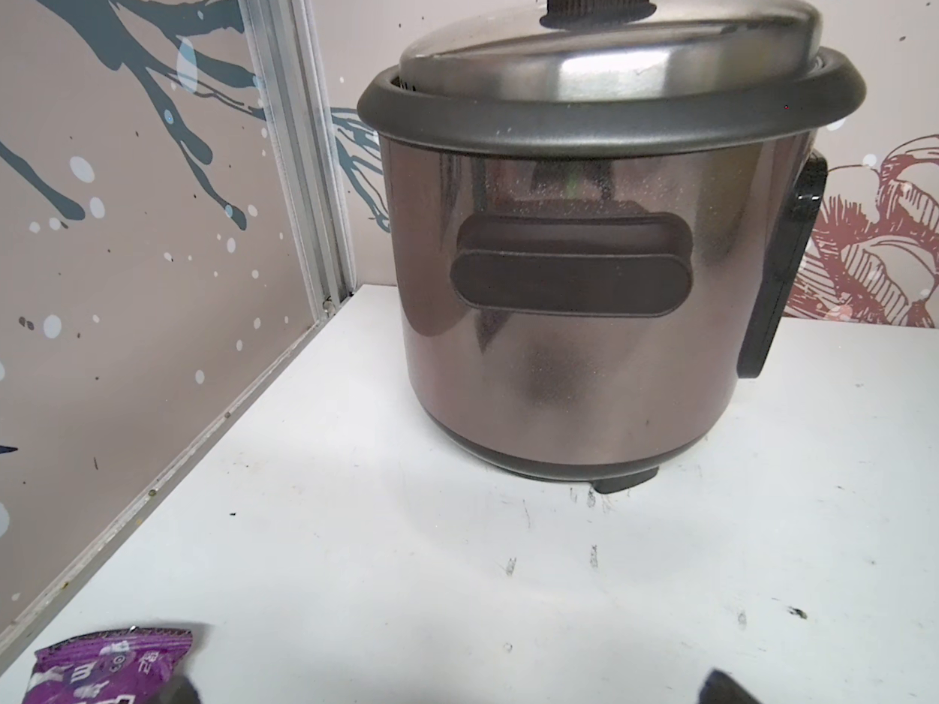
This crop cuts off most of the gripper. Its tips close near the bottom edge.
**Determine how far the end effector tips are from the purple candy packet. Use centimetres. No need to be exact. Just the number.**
18

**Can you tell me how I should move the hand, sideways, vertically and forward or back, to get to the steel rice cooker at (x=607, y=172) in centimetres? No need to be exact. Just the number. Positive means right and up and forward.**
(5, 8, 12)

